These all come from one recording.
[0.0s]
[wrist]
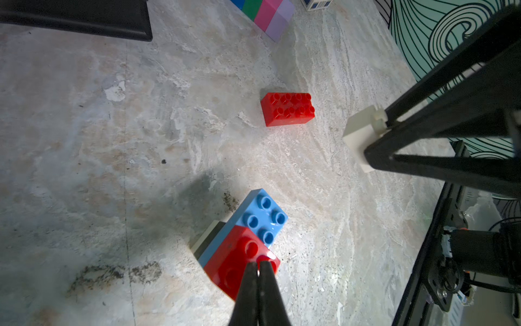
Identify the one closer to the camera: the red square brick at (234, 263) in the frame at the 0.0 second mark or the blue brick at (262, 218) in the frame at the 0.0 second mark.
the red square brick
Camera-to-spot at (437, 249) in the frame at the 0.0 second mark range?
roughly 31.4 cm
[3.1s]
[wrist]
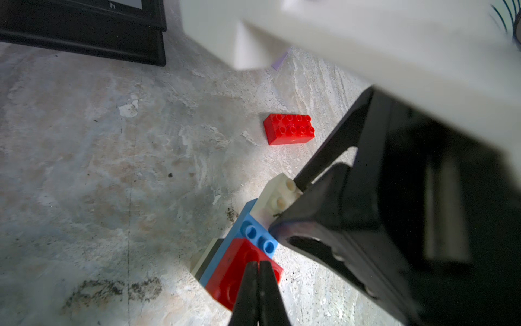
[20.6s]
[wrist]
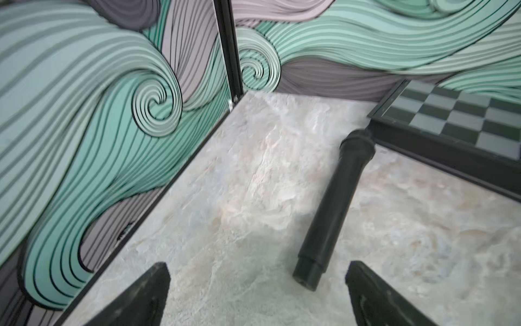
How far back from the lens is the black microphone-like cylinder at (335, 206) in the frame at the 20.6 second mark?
roughly 22.3 cm
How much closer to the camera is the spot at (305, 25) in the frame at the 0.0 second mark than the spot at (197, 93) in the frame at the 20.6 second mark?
12.5 cm
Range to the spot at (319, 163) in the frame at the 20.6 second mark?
roughly 31.3 cm
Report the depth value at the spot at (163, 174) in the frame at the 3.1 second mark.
roughly 16.6 cm
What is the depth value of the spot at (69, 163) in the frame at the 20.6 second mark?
roughly 23.5 cm
